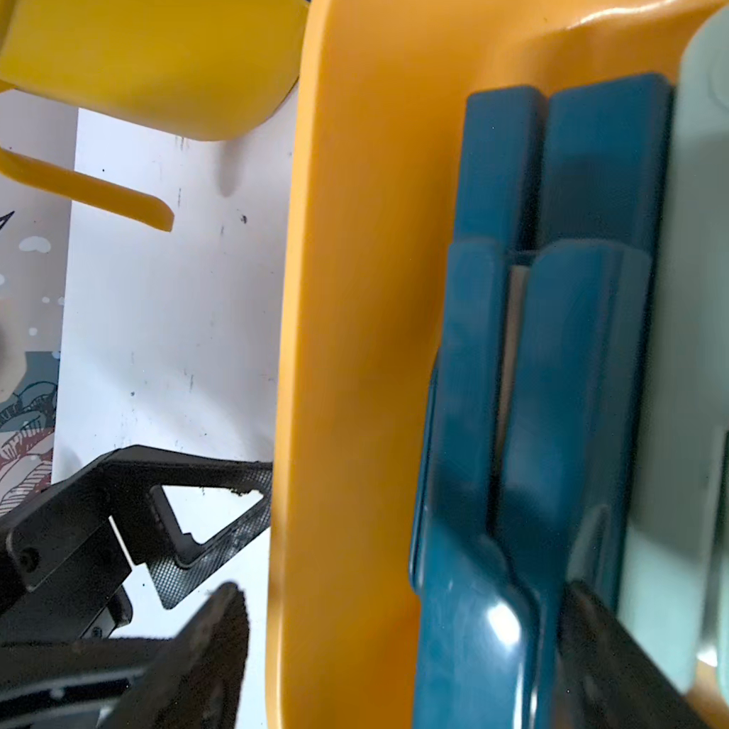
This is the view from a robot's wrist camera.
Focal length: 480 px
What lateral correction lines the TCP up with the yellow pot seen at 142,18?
9.8 centimetres to the left to line up with the yellow pot seen at 142,18.
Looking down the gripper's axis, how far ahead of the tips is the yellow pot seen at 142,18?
Roughly 14.3 centimetres.
